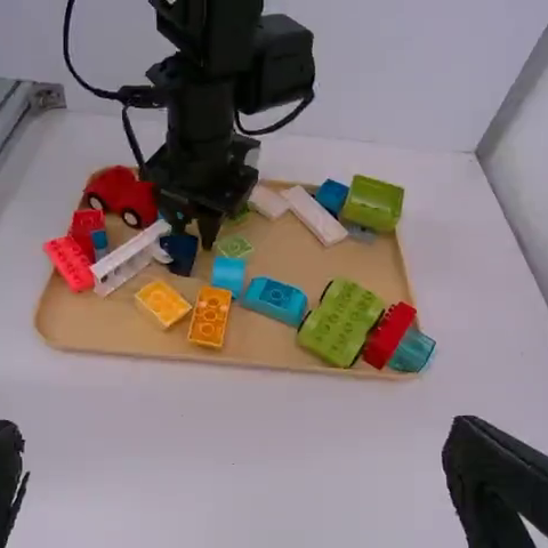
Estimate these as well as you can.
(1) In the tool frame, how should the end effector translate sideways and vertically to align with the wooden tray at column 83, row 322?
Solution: It's 14.7 centimetres left and 15.4 centimetres down.
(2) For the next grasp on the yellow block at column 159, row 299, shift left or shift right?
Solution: Hmm, left.
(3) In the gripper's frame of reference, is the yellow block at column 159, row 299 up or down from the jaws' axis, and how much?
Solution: It's 13.4 centimetres down.
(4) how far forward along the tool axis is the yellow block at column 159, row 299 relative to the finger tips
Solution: Around 31.0 centimetres to go.
